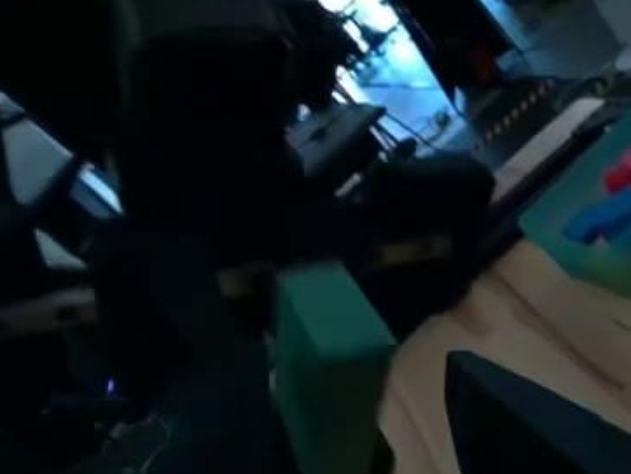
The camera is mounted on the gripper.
Operator: Please compute the straight-line distance between the surface at (x=296, y=411) and the surface at (x=420, y=48). Give it in inches. Return JSON.
Robot: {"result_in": 155.7}
Operator: From where this photo was taken, how far away is the surface at (x=469, y=336)? Give it in inches. Return JSON.
Robot: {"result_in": 22.2}
Operator: Which is at less depth: the surface at (x=83, y=341) or the surface at (x=516, y=48)? Return JSON.
Robot: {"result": "surface at (x=83, y=341)"}
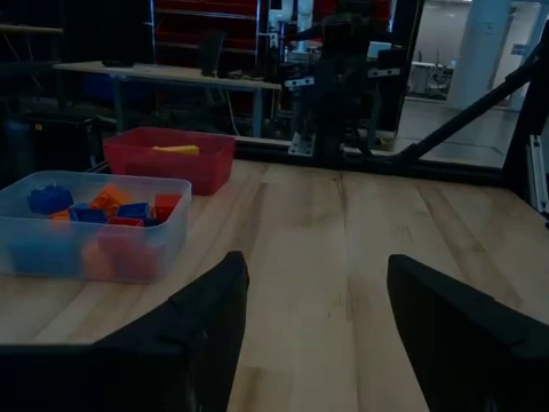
Operator: Please compute the straight-line distance between the surface at (x=191, y=232) and the surface at (x=512, y=62). Give it in inches. Return JSON.
Robot: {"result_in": 178.1}
Operator: From where this photo was taken, how far away is the surface at (x=437, y=210)? Give it in inches. Return JSON.
Robot: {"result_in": 22.9}
Operator: Which is at less depth: the surface at (x=191, y=232) or the surface at (x=239, y=42)? Return JSON.
Robot: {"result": "surface at (x=191, y=232)"}
